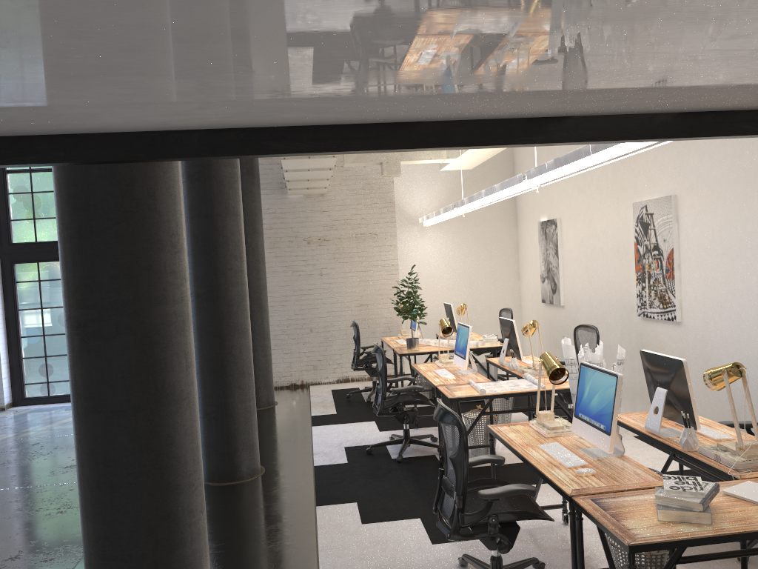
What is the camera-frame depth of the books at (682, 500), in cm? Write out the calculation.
Opposite edges: (655, 488), (716, 495)
Physical span parallel to the image plane ≈ 26.1 cm
Span in pixels = √((716 − 655)² + (495 − 488)²) = 61 px
Focal length ≈ 660 px
Depth = focal length × physical span / span in pixels = 660 × 26.1 / 61 = 282.4 cm
